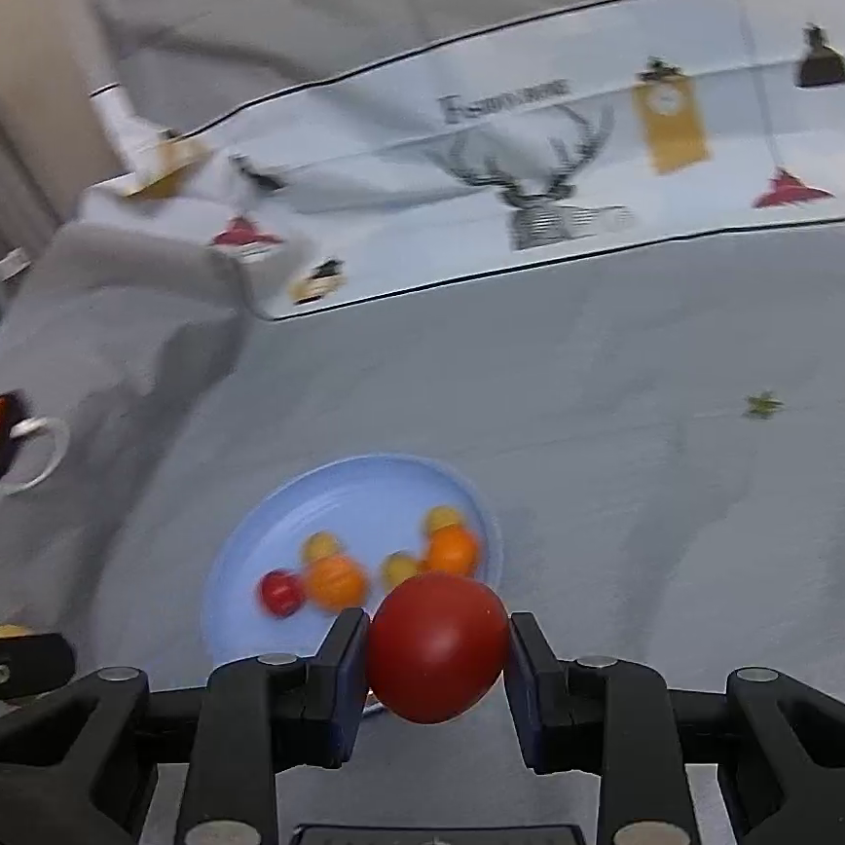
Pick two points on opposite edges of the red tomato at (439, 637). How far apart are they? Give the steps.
Real span ≈ 2.9 cm
Endpoints: (418, 723), (455, 575)
Span in the image = √((455 − 418)² + (723 − 575)²) = 153 px
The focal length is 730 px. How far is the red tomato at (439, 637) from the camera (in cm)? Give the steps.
Distance from the camera = focal length × real span ÷ span in the image = 730 × 2.9 ÷ 153 = 13.8 cm
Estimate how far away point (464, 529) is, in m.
0.44
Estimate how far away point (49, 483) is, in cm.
44.8
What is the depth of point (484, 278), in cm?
66.1
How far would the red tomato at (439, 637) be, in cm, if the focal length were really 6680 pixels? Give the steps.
Distance from the camera = focal length × real span ÷ span in the image = 6680 × 2.9 ÷ 153 = 126.6 cm
